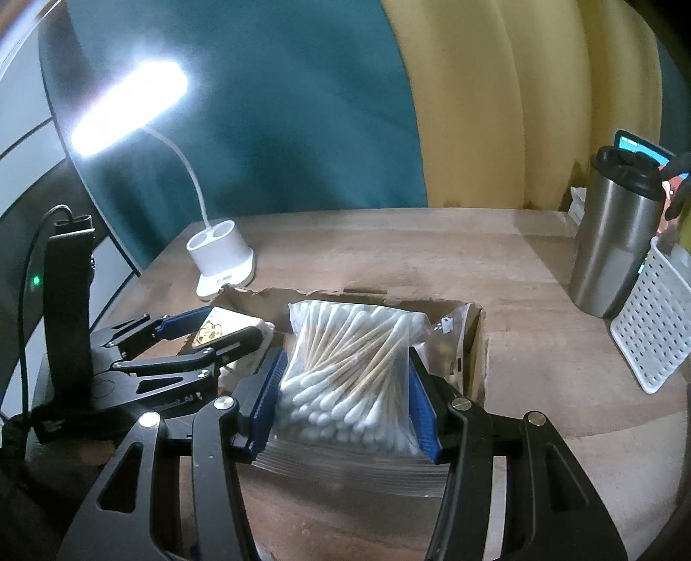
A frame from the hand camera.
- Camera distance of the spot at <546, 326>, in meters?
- I'd estimate 0.206 meters.
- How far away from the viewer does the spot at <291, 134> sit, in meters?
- Looks like 0.371 meters.
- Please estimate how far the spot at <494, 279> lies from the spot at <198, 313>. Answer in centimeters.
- Best guess: 30.6 centimeters.
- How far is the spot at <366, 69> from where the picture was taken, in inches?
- Its depth is about 10.4 inches.
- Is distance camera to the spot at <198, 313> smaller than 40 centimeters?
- Yes
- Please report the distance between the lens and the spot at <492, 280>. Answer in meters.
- 0.269 meters, roughly.
